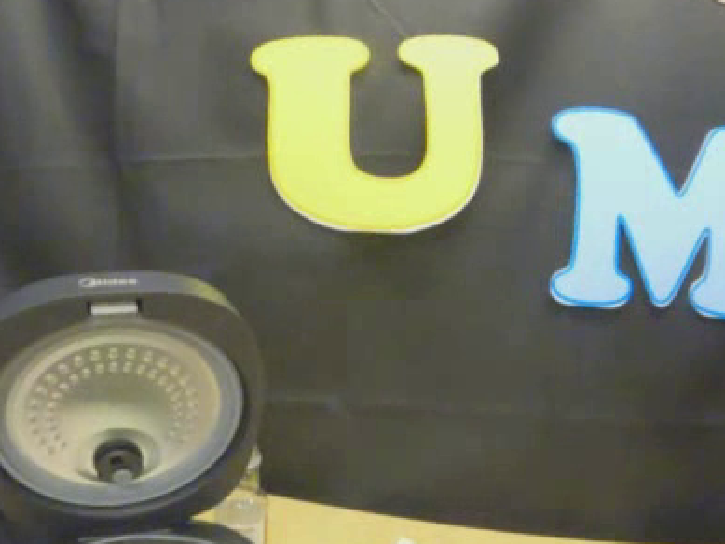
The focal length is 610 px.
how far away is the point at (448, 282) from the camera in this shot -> The depth of the point at (448, 282) is 86.0 centimeters.
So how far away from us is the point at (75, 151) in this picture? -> Seen from the camera, the point at (75, 151) lies at a depth of 89.7 centimeters.
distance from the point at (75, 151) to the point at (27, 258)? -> In the real scene, the point at (75, 151) and the point at (27, 258) are separated by 22.5 centimeters, point to point.
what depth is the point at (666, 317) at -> The estimated depth of the point at (666, 317) from the camera is 81.5 centimeters.
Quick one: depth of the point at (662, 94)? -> The point at (662, 94) lies at roughly 79.3 centimeters from the camera.
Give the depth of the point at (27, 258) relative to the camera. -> The point at (27, 258) lies at roughly 89.8 centimeters from the camera.
